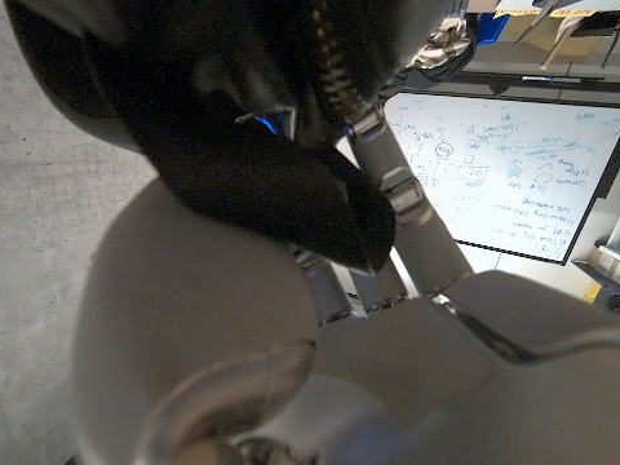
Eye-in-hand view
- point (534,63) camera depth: 1623 mm.
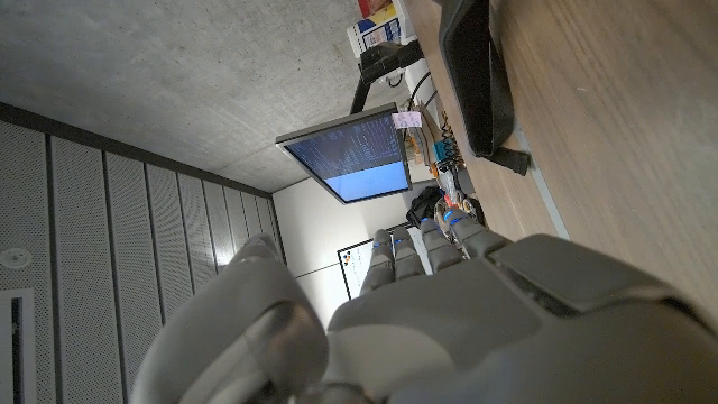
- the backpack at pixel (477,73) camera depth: 267 mm.
